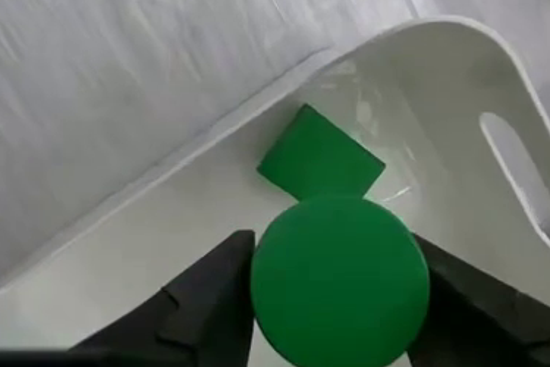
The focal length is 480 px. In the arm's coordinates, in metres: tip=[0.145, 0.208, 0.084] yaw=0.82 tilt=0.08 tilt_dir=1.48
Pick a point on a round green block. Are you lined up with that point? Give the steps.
Round green block: pixel (339, 235)
Going straight down, the gripper lands at: (331, 249)
Gap right in the image ≈ -0.003 m
Gap up in the image ≈ 0.016 m
Image right, in the arm's axes = (cos(yaw), sin(yaw)) = (cos(0.82), sin(0.82)) = (0.682, 0.731)
Image up, in the arm's axes = (-sin(yaw), cos(yaw)) = (-0.731, 0.682)
Move = gap right × image right + gap up × image up = -0.003 × (0.682, 0.731) + 0.016 × (-0.731, 0.682) = (-0.014, 0.009) m
Goal = tip + move = (0.145, 0.208) + (-0.014, 0.009) = (0.131, 0.217) m
Distance to move = √((-0.014)² + 0.009²) = 0.017 m
Lined up (within 0.02 m)? 0.017 < 0.02, so yes
